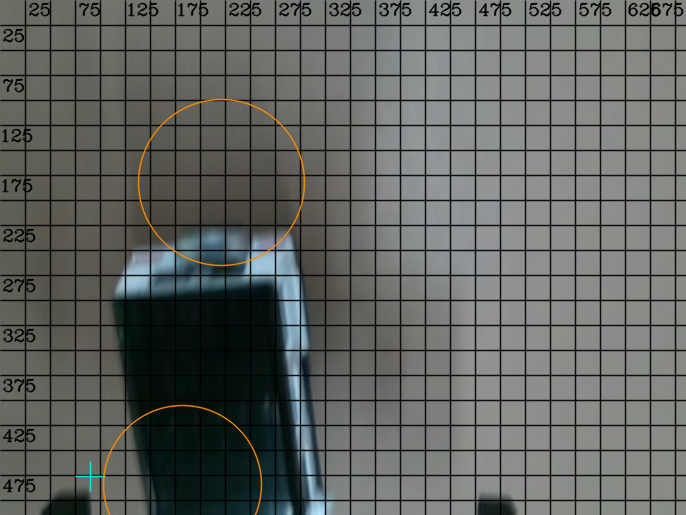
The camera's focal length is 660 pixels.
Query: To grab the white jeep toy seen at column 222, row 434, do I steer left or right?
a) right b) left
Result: b
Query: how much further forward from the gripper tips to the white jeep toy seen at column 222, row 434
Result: 0.015 meters
